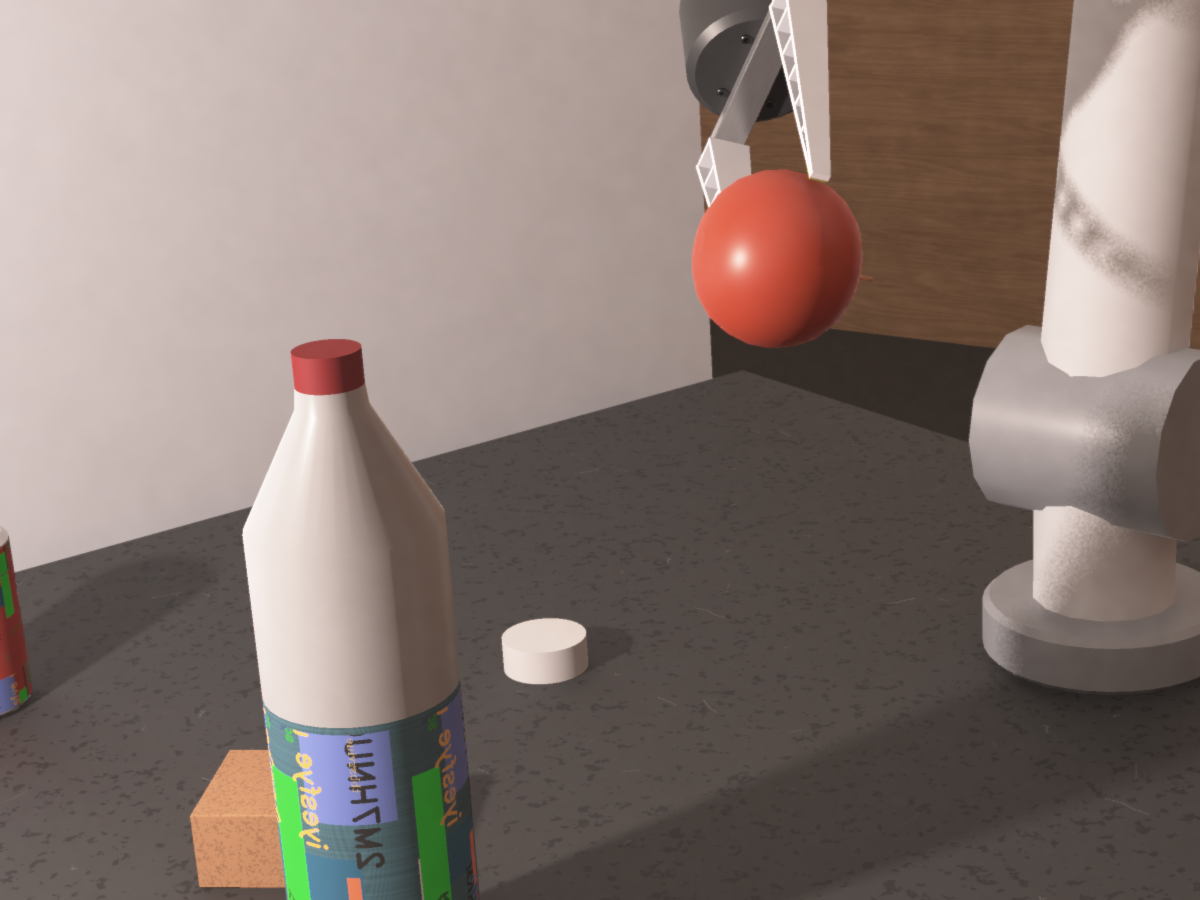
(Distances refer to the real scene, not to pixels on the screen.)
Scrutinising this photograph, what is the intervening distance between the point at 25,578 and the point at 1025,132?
3439mm

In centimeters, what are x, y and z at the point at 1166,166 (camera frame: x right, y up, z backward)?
(31.5, 15.8, -124.1)

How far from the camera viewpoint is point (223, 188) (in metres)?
1.679

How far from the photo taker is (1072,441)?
1264mm

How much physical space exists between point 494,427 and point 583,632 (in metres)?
0.527

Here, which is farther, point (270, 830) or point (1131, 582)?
point (1131, 582)

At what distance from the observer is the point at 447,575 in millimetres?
971

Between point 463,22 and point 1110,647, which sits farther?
point 463,22

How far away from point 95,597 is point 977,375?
3361 millimetres

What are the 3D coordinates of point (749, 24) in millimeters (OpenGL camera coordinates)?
(73, 209, -1095)

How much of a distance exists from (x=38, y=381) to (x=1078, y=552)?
771mm

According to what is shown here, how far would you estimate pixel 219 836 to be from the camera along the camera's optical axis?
3.715 feet

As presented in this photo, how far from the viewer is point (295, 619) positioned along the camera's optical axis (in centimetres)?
94.3

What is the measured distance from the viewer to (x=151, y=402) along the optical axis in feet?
5.528

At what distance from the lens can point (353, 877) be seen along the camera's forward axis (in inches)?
38.51

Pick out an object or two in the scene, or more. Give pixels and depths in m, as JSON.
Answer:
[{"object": "bottle", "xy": [358, 652], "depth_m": 0.944}]

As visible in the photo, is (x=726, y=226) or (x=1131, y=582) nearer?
(x=726, y=226)

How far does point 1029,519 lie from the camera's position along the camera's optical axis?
1562mm
